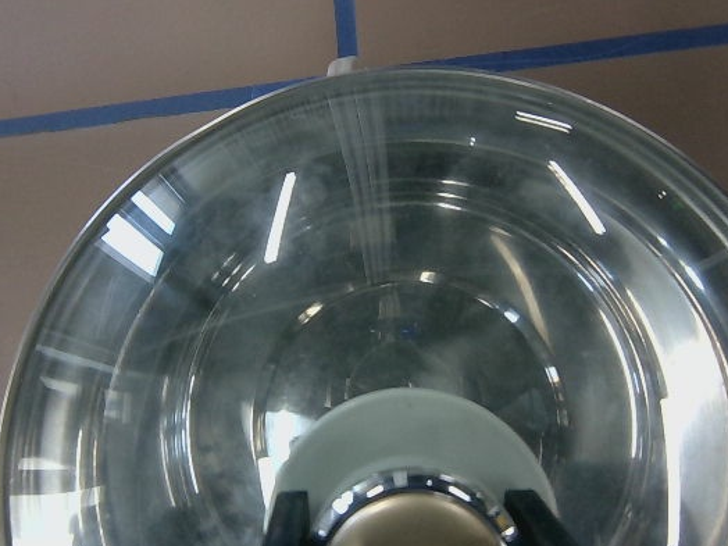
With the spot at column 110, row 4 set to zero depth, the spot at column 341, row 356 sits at -8 cm.
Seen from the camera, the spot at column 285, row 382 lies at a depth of 25 cm.
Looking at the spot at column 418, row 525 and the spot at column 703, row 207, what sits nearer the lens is the spot at column 418, row 525.
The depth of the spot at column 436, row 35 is 32 cm.
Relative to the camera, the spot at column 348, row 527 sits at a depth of 13 cm.
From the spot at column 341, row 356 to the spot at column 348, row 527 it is 12 cm.
